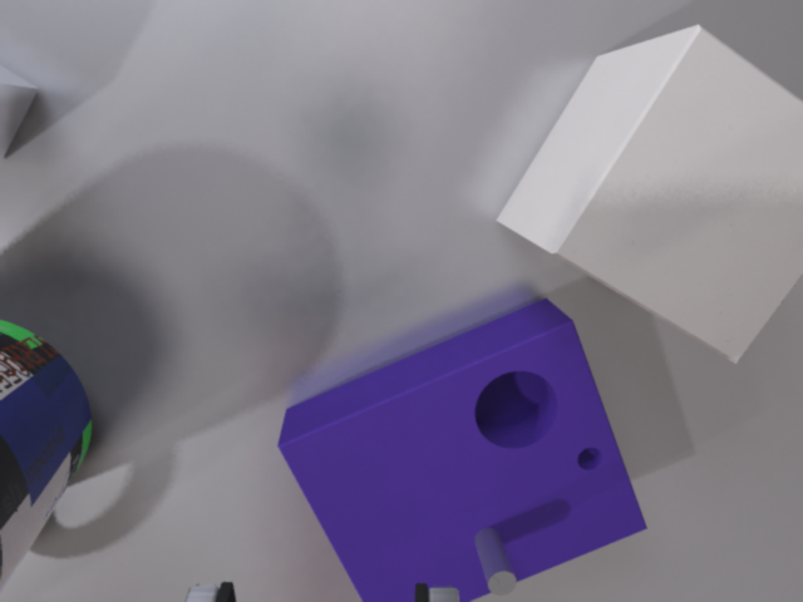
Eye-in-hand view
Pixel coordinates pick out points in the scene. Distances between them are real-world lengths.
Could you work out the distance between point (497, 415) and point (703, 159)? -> approx. 9.1 cm
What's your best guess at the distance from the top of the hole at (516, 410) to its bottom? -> approx. 1.3 cm
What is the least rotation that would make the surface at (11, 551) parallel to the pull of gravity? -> approx. 3 deg
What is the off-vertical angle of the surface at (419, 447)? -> approx. 90 deg
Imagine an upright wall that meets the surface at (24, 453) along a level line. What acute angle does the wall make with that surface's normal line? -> approx. 86 deg
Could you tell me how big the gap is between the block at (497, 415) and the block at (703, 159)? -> approx. 1.2 cm
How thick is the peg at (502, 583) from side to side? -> approx. 0.8 cm
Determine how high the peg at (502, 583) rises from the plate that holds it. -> approx. 1.8 cm
